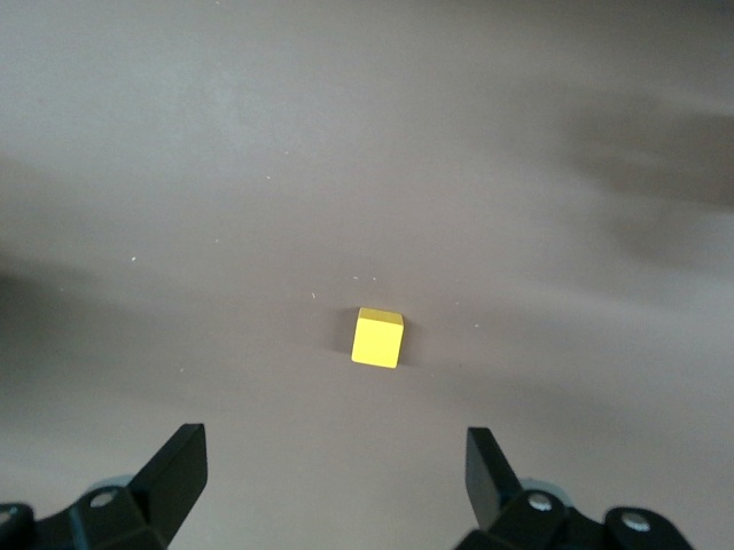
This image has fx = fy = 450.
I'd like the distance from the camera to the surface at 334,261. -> The estimated depth of the surface at 334,261 from the camera is 50.9 centimetres.
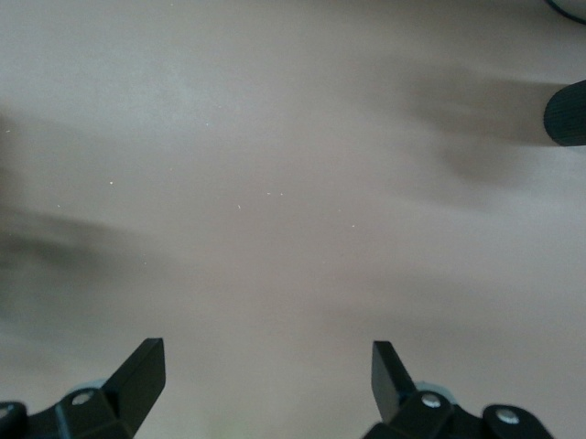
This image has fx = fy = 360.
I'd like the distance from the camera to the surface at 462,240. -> The estimated depth of the surface at 462,240 from the camera is 59.0 centimetres.
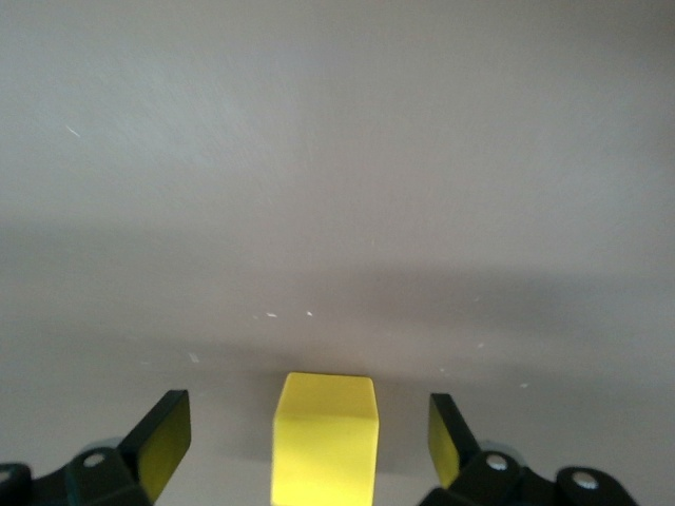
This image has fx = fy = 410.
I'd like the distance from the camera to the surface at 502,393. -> The estimated depth of the surface at 502,393 from the camera is 23.6 centimetres.
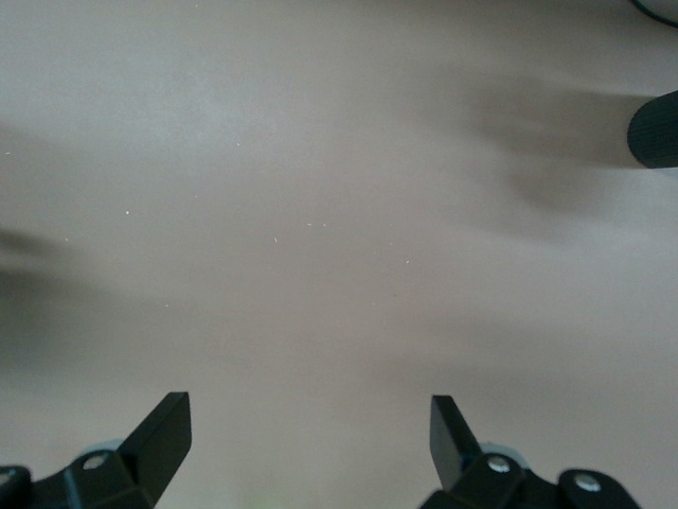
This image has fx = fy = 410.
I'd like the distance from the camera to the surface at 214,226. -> The estimated depth of the surface at 214,226 from the camera is 59.1 centimetres.
